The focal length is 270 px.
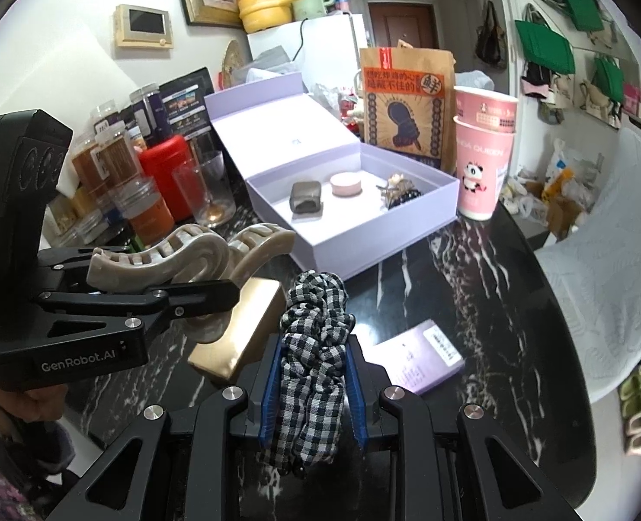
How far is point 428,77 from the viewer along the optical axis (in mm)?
301

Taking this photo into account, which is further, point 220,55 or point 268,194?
point 220,55

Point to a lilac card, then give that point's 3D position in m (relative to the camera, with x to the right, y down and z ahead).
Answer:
[418, 357], at (0.075, 0.073, 0.185)

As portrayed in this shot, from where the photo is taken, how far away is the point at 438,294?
0.245 m

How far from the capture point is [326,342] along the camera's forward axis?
0.351ft

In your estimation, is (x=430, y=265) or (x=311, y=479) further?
(x=430, y=265)

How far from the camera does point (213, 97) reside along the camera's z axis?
43.5 centimetres

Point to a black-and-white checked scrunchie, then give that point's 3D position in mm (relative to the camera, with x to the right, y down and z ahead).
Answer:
[314, 313], at (-2, 23, 111)

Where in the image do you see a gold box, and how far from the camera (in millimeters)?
(236, 339), 196 millimeters

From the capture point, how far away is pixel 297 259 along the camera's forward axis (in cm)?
30.2

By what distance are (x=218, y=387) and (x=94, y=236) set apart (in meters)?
0.353

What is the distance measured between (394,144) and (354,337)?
1.302 feet

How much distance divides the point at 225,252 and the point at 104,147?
15.04 inches

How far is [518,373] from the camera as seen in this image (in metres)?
0.165

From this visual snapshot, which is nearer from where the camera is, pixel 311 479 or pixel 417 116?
pixel 311 479

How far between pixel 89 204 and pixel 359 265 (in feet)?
1.486

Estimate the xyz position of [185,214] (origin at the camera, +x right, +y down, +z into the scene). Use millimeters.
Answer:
(-251, -88, 448)

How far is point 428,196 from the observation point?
28.1 centimetres

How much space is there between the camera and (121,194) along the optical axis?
0.334 metres

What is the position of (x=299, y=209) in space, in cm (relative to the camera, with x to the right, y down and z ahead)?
(-3.0, -7.4, 37.7)
